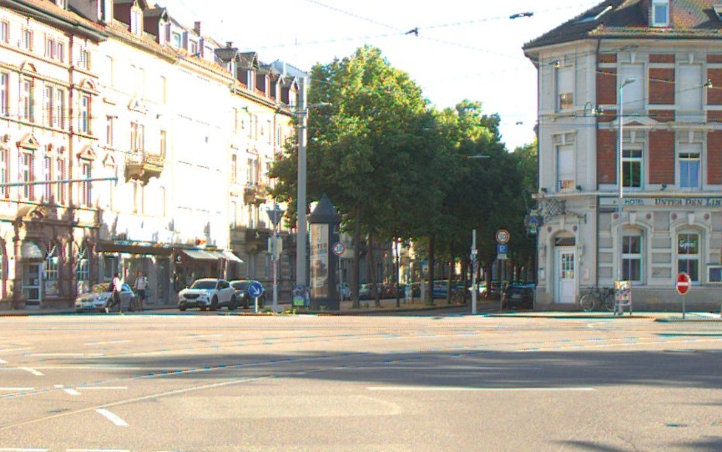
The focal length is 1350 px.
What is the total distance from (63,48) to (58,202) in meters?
8.02

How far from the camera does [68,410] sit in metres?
13.6

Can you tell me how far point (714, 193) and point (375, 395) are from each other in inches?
1777

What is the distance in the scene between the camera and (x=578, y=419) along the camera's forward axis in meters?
13.6

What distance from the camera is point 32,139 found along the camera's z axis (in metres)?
68.3

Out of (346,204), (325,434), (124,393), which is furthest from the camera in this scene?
(346,204)

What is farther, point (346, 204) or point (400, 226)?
point (400, 226)

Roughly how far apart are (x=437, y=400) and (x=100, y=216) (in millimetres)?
62933

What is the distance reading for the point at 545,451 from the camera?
11.2m

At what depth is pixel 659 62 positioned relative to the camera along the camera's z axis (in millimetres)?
58610

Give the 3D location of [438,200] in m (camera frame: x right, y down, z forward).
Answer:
(4.34, -1.38, 76.06)

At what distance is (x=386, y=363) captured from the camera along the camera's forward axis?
20603 mm

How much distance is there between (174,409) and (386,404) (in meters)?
2.41

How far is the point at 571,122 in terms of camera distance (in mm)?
59181

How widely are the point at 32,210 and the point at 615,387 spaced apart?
178 ft

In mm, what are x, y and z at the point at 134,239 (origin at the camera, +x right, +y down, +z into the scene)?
(-13216, 757, 78425)

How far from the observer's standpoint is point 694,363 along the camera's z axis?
21536mm

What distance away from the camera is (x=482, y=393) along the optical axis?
640 inches

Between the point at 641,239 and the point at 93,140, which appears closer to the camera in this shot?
the point at 641,239

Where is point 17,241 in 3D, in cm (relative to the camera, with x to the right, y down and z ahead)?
(-1717, 74, 6685)

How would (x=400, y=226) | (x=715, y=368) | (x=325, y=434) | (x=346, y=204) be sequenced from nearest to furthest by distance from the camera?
(x=325, y=434), (x=715, y=368), (x=346, y=204), (x=400, y=226)

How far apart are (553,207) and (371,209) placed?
16364mm
